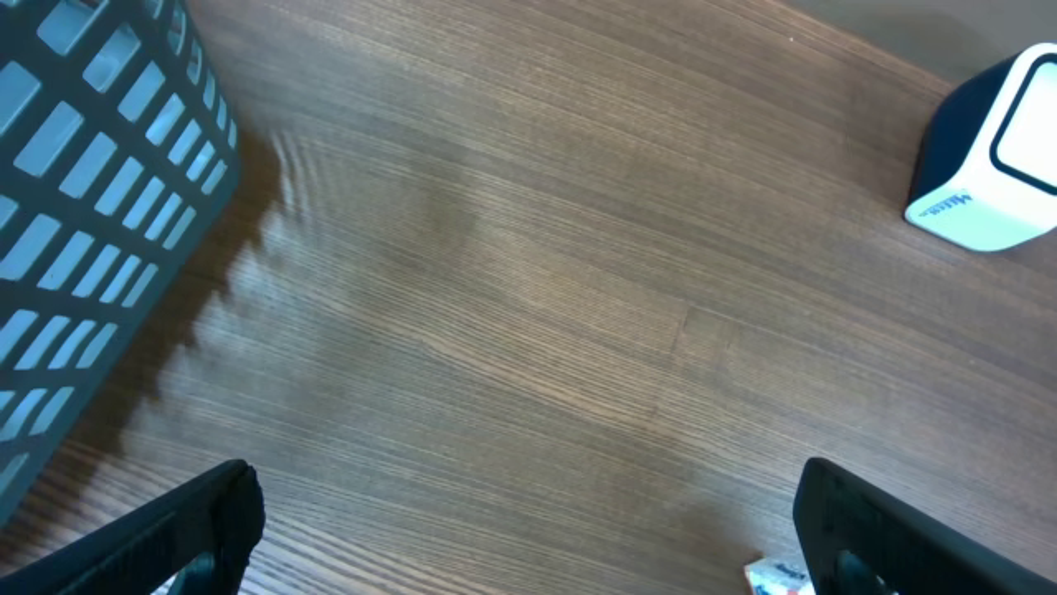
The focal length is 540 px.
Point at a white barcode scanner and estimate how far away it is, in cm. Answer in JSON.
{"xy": [985, 176], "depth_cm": 37.0}
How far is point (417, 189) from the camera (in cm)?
36.7
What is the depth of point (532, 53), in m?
0.400
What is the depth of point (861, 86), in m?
0.442
